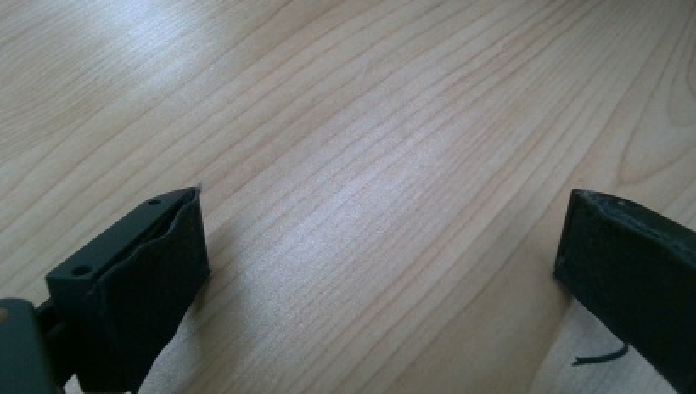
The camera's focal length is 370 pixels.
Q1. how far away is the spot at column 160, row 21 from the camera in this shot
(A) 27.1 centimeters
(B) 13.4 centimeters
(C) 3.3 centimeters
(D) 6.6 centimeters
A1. (B)

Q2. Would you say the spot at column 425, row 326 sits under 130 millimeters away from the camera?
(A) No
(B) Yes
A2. (B)

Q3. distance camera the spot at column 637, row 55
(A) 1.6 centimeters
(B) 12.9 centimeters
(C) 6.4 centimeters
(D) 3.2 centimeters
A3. (B)

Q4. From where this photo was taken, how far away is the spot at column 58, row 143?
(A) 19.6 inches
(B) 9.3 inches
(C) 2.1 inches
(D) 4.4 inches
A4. (D)

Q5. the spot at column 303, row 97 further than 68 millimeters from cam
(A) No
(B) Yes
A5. (B)

